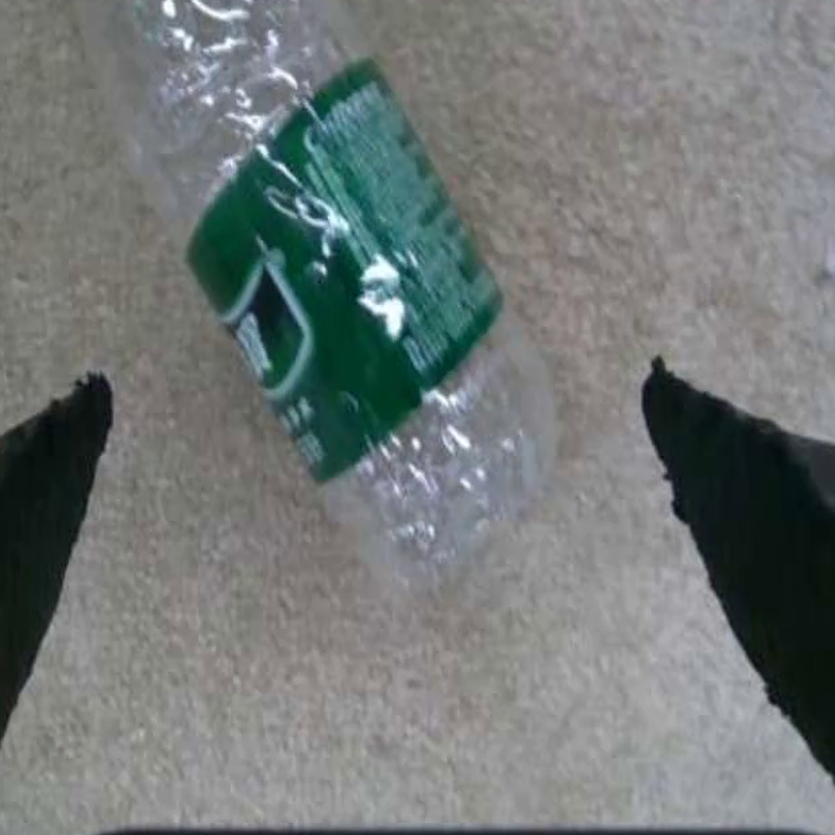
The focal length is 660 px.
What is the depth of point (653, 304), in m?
0.217
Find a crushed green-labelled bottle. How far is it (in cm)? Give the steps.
Location: (328, 309)
Edges: (197, 278), (426, 153)
Span in the image = sqrt((426 - 197)**2 + (278 - 153)**2) = 261 px
Real span ~ 5.9 cm
Depth = focal length * real span / span in the image = 660 * 5.9 / 261 = 14.9 cm
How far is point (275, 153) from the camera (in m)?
0.142
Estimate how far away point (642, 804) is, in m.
0.233
